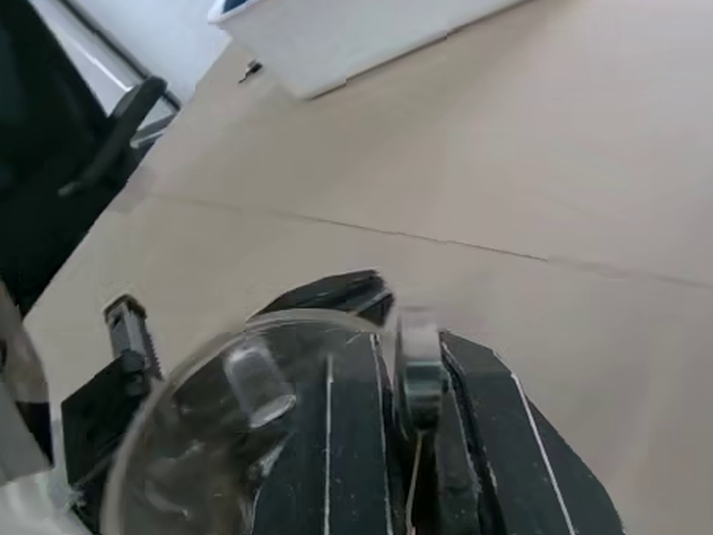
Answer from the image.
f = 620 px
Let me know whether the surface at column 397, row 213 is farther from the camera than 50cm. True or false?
False
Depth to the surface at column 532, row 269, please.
Approx. 24.1cm
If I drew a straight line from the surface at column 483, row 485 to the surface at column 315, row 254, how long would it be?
Approx. 28.0cm
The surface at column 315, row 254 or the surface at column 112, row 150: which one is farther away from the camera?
The surface at column 112, row 150
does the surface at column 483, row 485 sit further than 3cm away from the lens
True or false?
True
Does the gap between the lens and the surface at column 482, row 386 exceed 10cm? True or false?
False
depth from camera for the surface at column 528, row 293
Approx. 23.5cm
